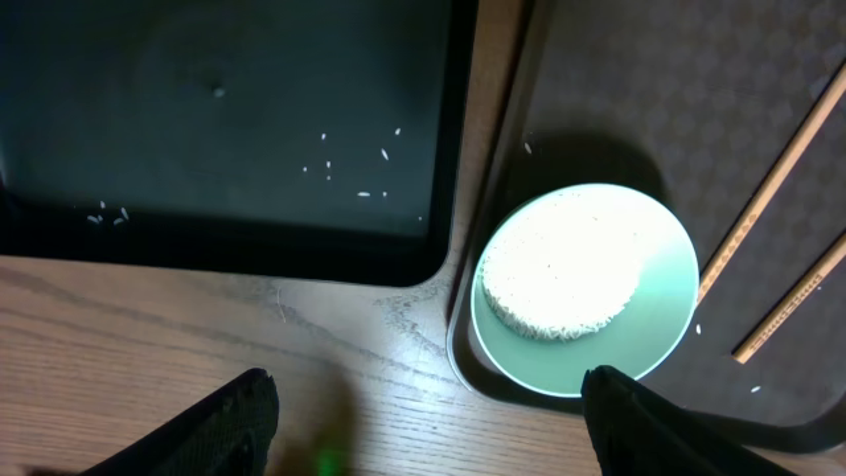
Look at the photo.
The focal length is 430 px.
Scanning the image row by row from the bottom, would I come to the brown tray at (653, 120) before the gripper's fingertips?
No.

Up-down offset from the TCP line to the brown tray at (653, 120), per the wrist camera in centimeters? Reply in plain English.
That's 2.6 cm up, gripper frame.

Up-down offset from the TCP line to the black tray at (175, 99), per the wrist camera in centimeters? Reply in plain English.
That's 3.8 cm up, gripper frame.

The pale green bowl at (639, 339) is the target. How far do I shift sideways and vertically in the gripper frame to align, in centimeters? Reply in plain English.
Shift 12.7 cm right and 9.4 cm down.

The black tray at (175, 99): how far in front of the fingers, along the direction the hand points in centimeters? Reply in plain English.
Roughly 17.2 cm ahead of the tips.

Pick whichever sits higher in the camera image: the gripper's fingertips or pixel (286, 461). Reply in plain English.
The gripper's fingertips are higher in the camera image.

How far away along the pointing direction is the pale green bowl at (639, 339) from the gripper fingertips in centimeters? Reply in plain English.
13.2 cm along the approach axis.

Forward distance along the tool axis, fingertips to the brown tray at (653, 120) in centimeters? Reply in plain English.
Approx. 17.6 cm.

